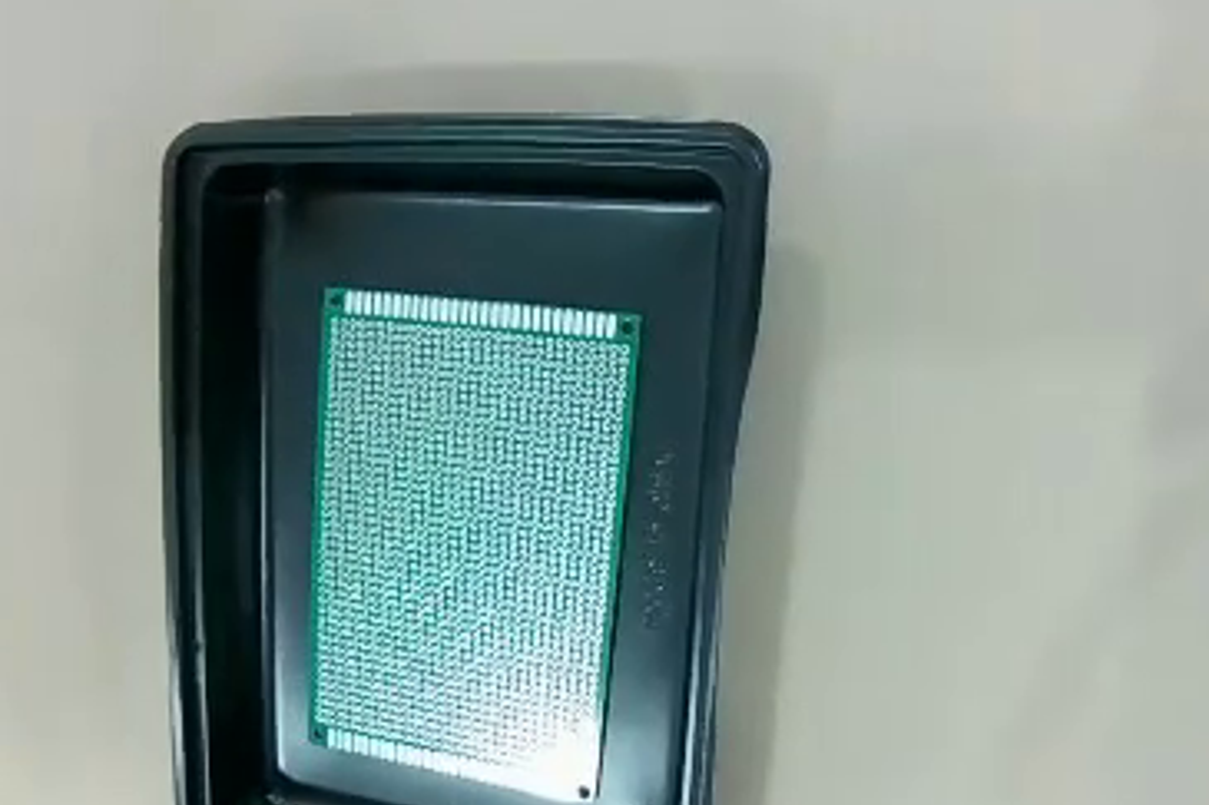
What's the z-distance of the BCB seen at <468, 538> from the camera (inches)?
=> 11.2 in
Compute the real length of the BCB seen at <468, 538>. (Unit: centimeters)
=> 11.9 cm
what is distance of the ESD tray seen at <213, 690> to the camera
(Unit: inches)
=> 11.3 in
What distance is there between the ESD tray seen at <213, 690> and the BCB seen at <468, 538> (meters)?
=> 0.077 m
